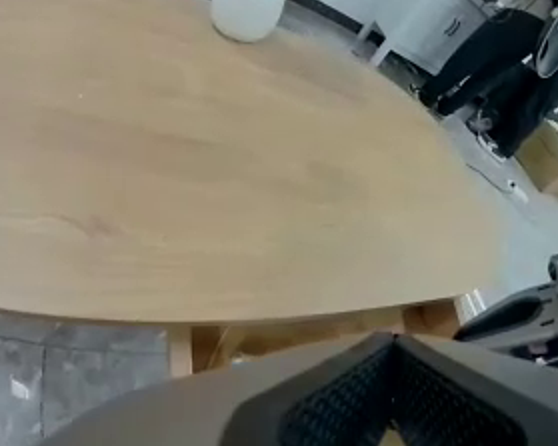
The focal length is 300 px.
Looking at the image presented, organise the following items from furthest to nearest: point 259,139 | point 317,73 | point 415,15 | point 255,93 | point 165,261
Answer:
point 415,15
point 317,73
point 255,93
point 259,139
point 165,261

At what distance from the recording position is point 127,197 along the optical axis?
0.784 ft

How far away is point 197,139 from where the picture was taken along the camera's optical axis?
0.964 feet

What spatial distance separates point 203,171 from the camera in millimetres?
277

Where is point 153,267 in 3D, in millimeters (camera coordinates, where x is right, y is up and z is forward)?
(-88, -31, 220)

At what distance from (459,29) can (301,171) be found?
80.64 inches

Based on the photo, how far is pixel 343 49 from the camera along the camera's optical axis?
1.737 meters

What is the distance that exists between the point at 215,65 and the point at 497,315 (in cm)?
43.0

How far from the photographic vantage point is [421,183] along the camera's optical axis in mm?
402

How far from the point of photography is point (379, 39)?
202.9 centimetres

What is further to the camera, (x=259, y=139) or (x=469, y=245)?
(x=469, y=245)

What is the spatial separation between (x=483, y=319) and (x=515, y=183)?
7.227 ft

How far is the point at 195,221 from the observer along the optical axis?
0.821ft

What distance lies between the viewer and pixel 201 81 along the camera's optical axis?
0.339 metres

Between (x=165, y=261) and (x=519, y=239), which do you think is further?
(x=519, y=239)

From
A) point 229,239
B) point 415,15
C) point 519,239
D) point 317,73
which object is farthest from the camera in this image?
point 415,15

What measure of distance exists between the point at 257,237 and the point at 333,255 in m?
0.072

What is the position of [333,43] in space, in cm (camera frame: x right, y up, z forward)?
(28.1, 114.2, 172.0)

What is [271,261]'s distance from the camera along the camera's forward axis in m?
0.256

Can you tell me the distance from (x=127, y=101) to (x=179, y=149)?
75 millimetres

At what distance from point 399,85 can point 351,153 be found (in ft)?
5.699

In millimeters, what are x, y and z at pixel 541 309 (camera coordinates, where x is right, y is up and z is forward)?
(219, -84, 194)

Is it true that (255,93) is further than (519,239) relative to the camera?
No
